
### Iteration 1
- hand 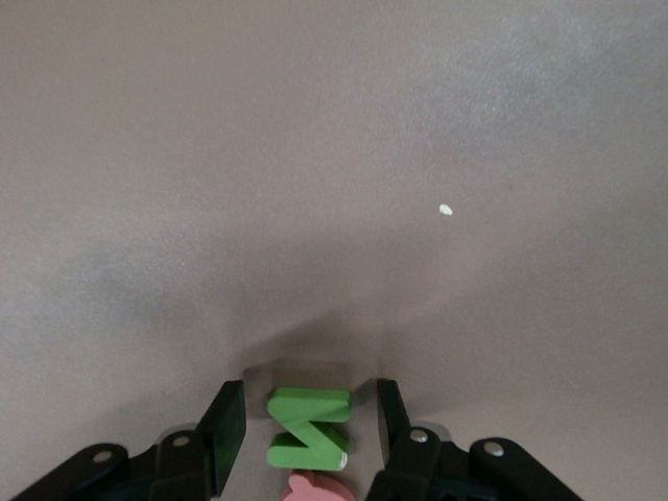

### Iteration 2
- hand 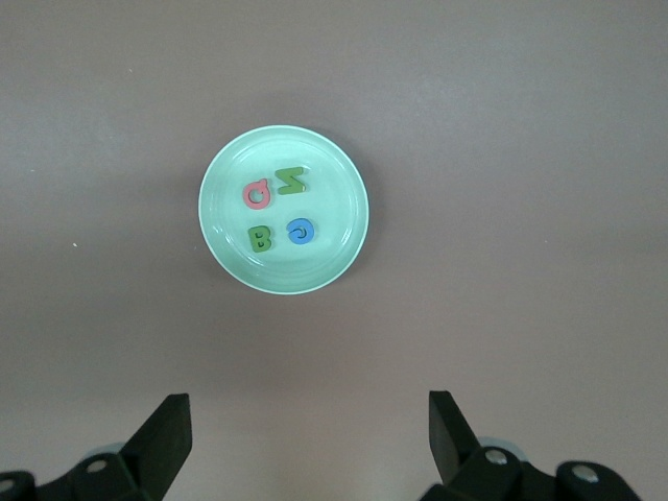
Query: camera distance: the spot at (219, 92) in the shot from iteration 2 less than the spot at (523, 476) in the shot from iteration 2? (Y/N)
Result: N.
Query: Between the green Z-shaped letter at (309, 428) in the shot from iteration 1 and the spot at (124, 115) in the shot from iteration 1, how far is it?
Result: ~135 millimeters.
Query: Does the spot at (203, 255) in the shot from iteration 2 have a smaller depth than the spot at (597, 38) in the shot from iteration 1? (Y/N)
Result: N.
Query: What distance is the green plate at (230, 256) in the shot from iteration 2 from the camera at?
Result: ~493 millimeters.
